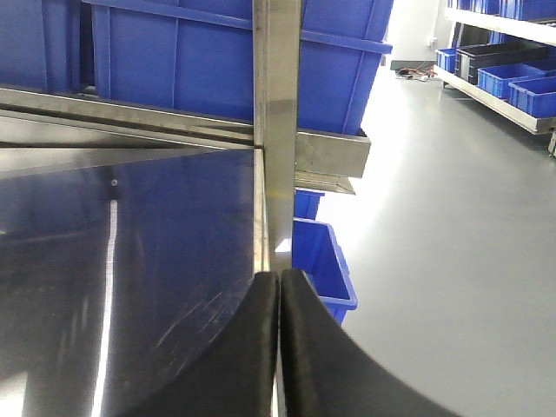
further back: the point at (351, 79) or the point at (283, 335): the point at (351, 79)
deeper of the point at (11, 244) and the point at (460, 156): the point at (460, 156)
the point at (129, 366) distance to camera: 28.0 centimetres
camera range gap the point at (385, 190) over the point at (199, 376): 225.0 centimetres
the point at (385, 190) to the point at (129, 366) straight line: 215.0 centimetres
